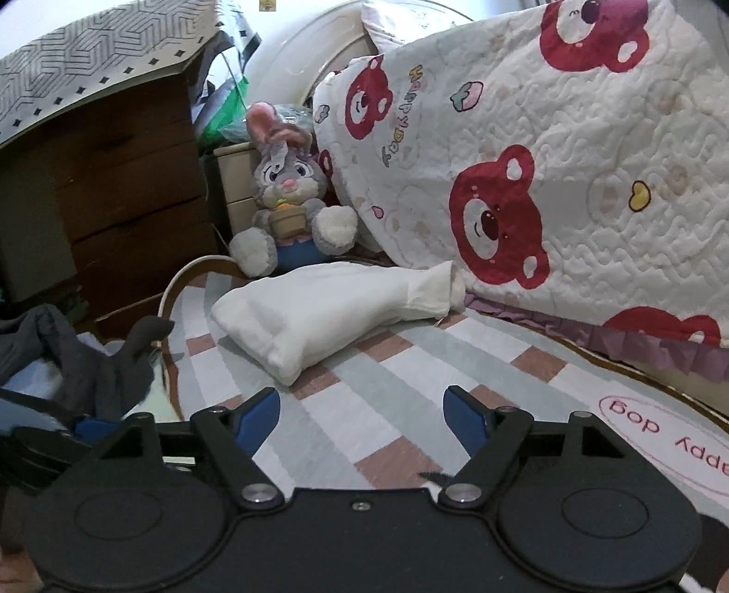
Relative to the camera, is the surface at x=160, y=403 farther off than the surface at x=339, y=282?
no
Tell me how far it is between the surface at x=255, y=110 and the surface at x=582, y=357. Answer in centimetres. Roughly is fine.
93
Estimate the distance between the camera and the surface at x=623, y=341. Answer in centimetres. Roughly is fine.
40
More than 41 cm between the camera and the surface at x=491, y=274?
yes
the surface at x=255, y=110 further than 100 cm from cam
no
What is the depth value of the surface at x=582, y=357 (centimetres)? Roughly is fine.
45
From the camera's point of view, is the surface at x=405, y=399 more than 27 cm away?
yes
Calculate the distance from the surface at x=405, y=399 to the surface at x=160, y=403. Answer in centimetres. Roughly is fine.
35
